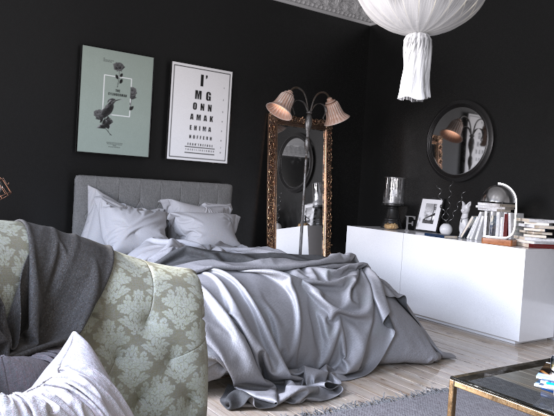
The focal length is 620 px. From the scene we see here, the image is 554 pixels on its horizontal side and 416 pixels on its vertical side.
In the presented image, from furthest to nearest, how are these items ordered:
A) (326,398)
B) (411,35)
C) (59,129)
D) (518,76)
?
1. (518,76)
2. (59,129)
3. (326,398)
4. (411,35)

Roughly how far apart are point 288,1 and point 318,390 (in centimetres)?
508

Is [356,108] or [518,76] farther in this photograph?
[356,108]

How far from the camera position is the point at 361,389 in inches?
161

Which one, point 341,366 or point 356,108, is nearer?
point 341,366

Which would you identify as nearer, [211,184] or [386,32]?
[211,184]

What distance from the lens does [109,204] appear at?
588 cm

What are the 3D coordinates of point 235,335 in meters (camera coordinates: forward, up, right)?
(3.85, -0.80, -0.26)

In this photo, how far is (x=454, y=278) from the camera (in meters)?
6.20

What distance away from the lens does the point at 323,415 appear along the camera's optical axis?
3566 millimetres

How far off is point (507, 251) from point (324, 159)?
9.15ft

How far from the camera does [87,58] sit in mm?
6068

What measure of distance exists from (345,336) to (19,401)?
349cm

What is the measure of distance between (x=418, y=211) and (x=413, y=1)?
4319 mm

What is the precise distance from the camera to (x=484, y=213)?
636 cm

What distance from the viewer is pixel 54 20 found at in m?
5.91

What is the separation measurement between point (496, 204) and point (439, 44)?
2204mm

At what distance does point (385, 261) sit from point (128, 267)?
16.5 feet

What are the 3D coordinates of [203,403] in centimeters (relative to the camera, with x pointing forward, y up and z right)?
(237, -75, -28)

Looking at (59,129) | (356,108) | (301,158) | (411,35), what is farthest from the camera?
(356,108)

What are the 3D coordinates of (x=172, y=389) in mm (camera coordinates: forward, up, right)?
(2275, -668, -385)

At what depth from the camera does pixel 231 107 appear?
23.1ft

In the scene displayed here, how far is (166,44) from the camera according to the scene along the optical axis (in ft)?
21.6
